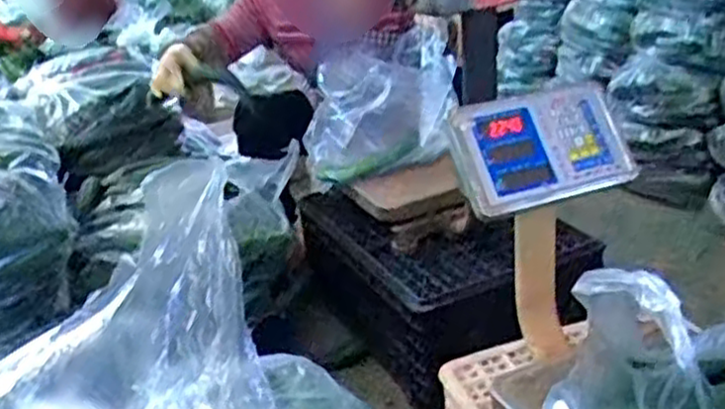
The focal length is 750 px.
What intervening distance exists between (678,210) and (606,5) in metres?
0.641

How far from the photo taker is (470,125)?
0.950m

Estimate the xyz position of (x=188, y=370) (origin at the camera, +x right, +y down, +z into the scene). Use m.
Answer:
(-0.140, 0.133, 0.600)

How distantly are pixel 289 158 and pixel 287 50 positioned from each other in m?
0.429

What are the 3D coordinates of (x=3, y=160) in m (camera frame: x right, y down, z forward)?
(-0.532, -0.065, 1.110)

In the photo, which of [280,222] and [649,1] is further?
[649,1]

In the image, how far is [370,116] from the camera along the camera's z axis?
1.458 m

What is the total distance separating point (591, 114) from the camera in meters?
1.025

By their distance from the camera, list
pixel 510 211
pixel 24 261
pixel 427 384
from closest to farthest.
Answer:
pixel 510 211
pixel 24 261
pixel 427 384

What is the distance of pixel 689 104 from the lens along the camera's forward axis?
1958 mm

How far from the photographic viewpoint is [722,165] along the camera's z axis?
1793 millimetres

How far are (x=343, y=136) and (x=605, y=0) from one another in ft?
3.907

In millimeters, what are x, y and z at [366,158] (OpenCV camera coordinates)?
(8, -92, 1513)

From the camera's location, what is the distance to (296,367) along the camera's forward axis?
33.58 inches

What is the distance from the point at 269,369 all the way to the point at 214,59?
1115mm

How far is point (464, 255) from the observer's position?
1330mm

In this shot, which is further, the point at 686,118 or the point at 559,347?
the point at 686,118

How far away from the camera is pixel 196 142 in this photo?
1906mm

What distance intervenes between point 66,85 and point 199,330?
1.228 metres

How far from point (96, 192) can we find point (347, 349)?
588 mm

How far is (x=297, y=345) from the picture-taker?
4.756ft

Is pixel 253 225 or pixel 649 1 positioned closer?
pixel 253 225

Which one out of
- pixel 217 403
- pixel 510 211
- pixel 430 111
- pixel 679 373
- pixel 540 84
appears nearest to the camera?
pixel 679 373
